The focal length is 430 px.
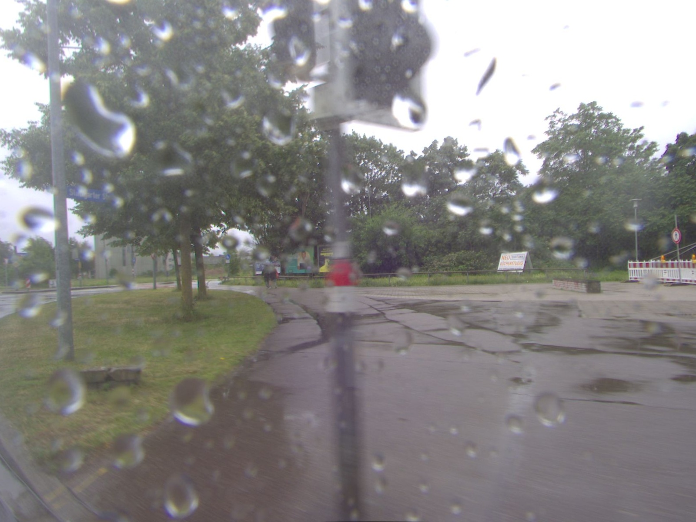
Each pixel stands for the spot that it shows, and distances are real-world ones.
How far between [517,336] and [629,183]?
1448 inches

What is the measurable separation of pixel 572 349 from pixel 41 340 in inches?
396

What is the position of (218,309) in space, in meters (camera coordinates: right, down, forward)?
(-4.72, 1.73, 15.94)

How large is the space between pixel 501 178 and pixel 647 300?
3123 centimetres

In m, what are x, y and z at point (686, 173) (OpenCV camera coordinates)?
(27.49, -6.84, 33.28)

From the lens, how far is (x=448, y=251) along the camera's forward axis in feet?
129

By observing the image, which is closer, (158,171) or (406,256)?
(158,171)

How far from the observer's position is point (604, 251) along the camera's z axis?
38357 mm

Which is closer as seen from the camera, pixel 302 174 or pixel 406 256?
pixel 302 174

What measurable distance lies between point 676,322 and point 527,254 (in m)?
23.3

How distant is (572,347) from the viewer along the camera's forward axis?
6629 millimetres

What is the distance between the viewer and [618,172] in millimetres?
37467

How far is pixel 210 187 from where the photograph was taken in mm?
12855

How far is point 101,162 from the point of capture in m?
11.2

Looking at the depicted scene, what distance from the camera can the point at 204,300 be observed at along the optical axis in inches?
817

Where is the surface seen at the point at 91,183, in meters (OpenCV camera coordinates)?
(-7.26, -2.11, 12.62)

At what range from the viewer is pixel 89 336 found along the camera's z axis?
386 inches

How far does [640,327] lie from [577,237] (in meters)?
32.4

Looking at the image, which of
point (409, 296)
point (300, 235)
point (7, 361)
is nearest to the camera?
point (7, 361)

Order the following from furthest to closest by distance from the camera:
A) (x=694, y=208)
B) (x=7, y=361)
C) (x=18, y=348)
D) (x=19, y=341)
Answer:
(x=694, y=208) → (x=19, y=341) → (x=18, y=348) → (x=7, y=361)

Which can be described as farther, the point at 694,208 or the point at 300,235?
the point at 300,235

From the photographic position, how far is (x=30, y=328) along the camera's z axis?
11040 millimetres

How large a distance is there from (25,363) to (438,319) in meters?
8.00
